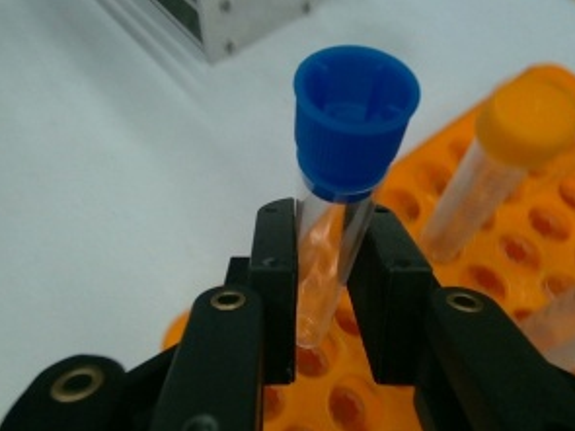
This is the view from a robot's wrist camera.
Prompt: If a scanner read the photo column by column starting from the left, which would it reach first: the orange-capped graduated tube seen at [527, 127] or the blue cap seen at [355, 84]?
(A) the blue cap
(B) the orange-capped graduated tube
Response: A

Prompt: Were both items moved onto the same ray from the camera without changing their distances, which would be the occluder, the orange-capped graduated tube or the blue cap seen at [355, 84]?
(A) the orange-capped graduated tube
(B) the blue cap
Response: B

Prompt: If the orange-capped graduated tube should be pushed away from the blue cap seen at [355, 84], do the fingers go on its right or left side in the camera image?
(A) right
(B) left
Response: B

Prompt: With equal real widths, which would appear narrower in the image: the orange-capped graduated tube or the blue cap seen at [355, 84]?
(A) the blue cap
(B) the orange-capped graduated tube
Response: B

